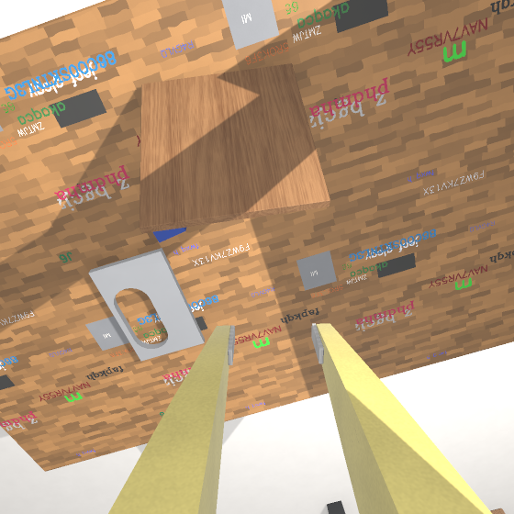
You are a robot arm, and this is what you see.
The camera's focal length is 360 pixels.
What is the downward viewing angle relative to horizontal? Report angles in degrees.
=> 62
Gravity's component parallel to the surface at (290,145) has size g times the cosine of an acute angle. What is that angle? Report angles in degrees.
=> 35
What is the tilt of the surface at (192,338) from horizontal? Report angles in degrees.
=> 0
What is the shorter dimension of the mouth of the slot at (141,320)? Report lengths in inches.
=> 2
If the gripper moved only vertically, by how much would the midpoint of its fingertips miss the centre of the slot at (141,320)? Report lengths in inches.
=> 9
